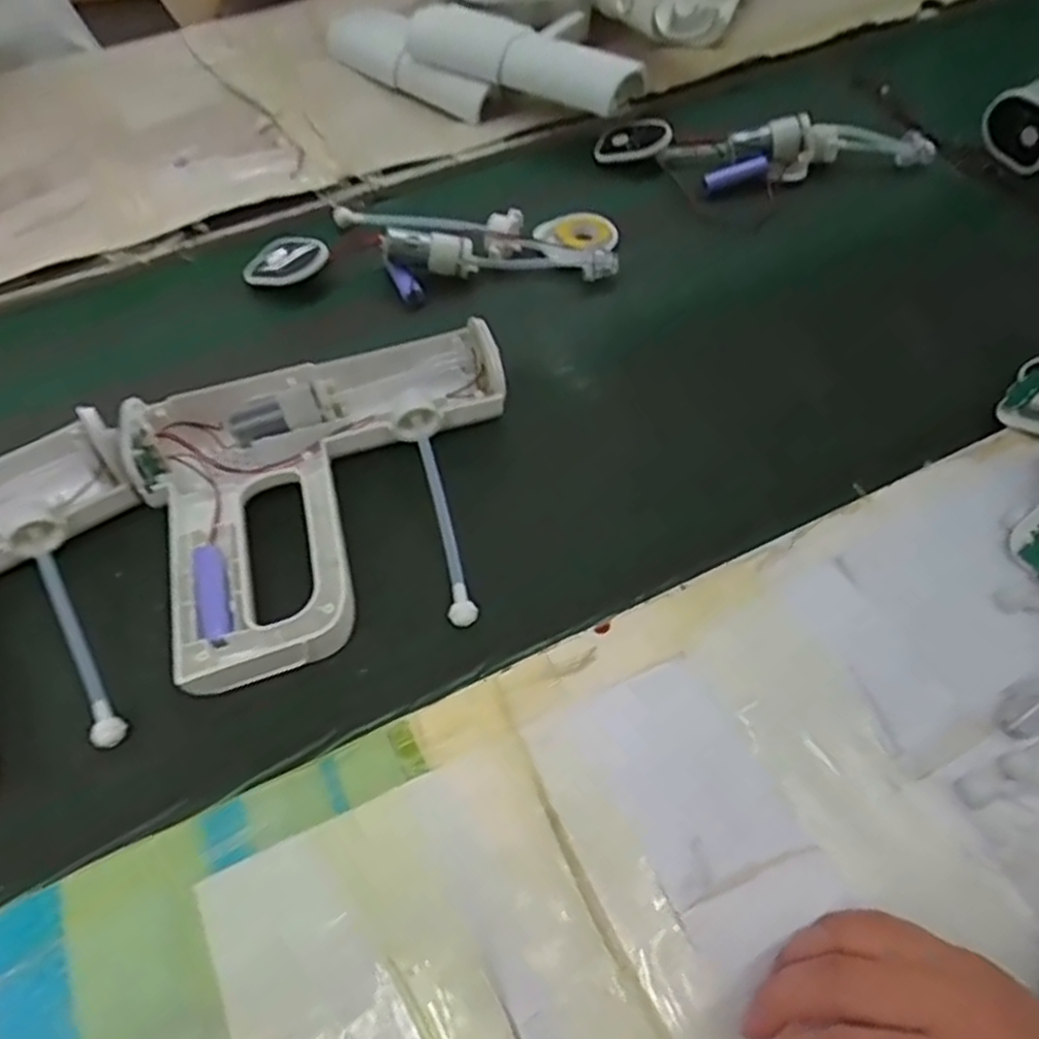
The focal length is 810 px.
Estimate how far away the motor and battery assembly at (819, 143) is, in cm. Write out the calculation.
Opposite edges: (703, 179), (936, 148)
True size ≈ 18.0 cm
Apparent size = sqrt((936 - 703)^2 + (179 - 148)^2) = 235 px
Distance = focal length * true size / apparent size = 810 * 18.0 / 235 = 62.0 cm
